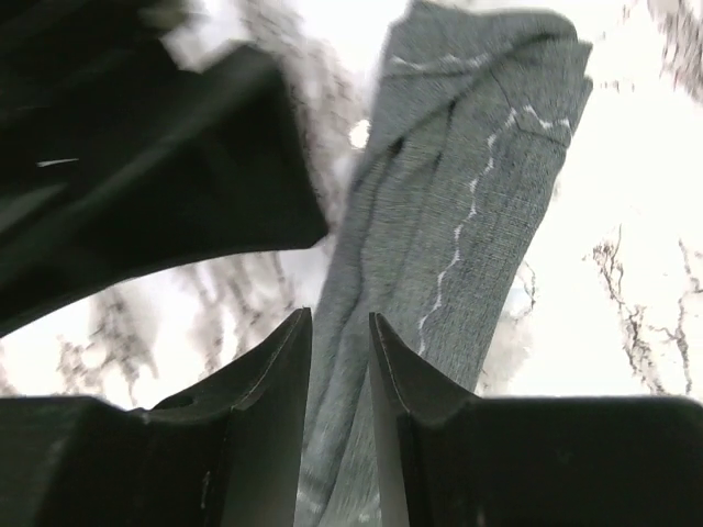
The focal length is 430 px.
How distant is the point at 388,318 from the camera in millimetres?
198

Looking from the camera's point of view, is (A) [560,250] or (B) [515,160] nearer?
(B) [515,160]

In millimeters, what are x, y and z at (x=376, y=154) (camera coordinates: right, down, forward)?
(10, -52, 194)

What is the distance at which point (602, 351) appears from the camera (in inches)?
8.34

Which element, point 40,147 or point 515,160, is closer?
point 40,147

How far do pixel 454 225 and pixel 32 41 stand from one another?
0.506ft

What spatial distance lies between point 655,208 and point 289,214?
17.2 cm

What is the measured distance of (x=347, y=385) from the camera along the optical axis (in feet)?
0.670

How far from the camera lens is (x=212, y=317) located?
23.8cm

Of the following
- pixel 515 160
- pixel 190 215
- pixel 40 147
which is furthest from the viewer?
pixel 515 160

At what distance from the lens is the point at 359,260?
20.0 cm

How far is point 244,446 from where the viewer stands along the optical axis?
6.6cm

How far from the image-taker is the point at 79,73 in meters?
0.091

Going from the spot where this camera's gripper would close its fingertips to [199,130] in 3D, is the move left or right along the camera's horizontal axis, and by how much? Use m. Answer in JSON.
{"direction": "left", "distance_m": 0.028}

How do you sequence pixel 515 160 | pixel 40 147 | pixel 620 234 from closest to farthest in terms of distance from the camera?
pixel 40 147, pixel 515 160, pixel 620 234

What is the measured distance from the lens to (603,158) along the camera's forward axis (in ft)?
0.652

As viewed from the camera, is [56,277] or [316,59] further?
[316,59]

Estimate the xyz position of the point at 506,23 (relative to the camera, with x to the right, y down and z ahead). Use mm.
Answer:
(60, -97, 168)

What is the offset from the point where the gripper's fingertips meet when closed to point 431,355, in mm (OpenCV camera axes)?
(42, 22, 51)

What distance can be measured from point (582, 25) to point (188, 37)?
189 mm

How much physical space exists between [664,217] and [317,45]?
0.184m

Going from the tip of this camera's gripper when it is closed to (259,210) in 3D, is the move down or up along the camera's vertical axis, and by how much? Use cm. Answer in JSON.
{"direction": "up", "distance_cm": 3.7}

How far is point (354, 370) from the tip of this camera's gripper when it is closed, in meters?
0.061

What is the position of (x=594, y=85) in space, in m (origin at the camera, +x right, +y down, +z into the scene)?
(0.110, -0.084, 0.194)

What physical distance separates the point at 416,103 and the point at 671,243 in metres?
0.137

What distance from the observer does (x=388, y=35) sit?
20.1 cm

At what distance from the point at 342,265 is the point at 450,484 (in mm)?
178
